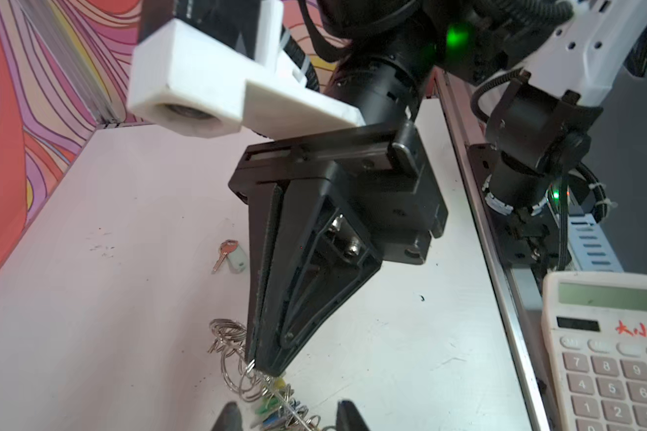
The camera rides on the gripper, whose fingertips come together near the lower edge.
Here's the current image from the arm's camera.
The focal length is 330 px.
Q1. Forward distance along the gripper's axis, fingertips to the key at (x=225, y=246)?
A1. 0.351 metres

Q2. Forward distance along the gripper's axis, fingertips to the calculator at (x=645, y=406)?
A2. 0.121 metres

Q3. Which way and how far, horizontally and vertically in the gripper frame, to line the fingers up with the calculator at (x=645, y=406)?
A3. right 0.295 metres, then down 0.154 metres

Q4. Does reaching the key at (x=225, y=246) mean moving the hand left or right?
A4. left

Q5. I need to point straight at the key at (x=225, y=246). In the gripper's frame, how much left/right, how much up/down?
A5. left 0.089 metres, then down 0.139 metres

